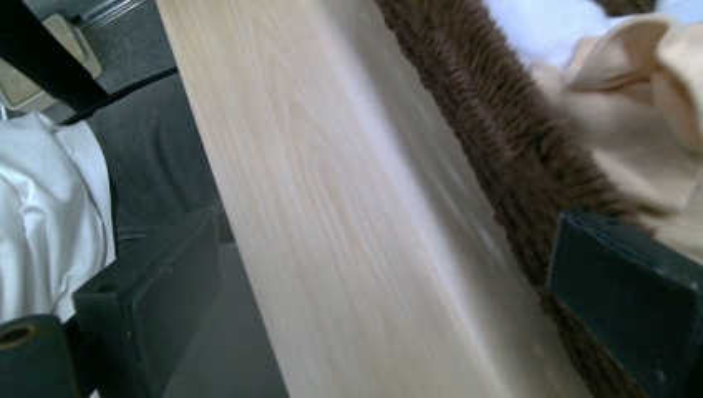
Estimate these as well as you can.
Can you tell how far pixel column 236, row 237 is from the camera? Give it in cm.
Roughly 23.8 cm from the viewpoint.

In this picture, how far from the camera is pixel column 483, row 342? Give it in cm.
It's 19.7 cm away.

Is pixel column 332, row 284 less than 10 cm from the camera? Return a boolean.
False

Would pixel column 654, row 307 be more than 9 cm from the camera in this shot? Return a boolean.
False

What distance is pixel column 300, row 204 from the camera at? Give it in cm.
Maybe 23.6 cm.

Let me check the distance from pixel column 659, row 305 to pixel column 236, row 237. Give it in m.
It's about 0.218 m.

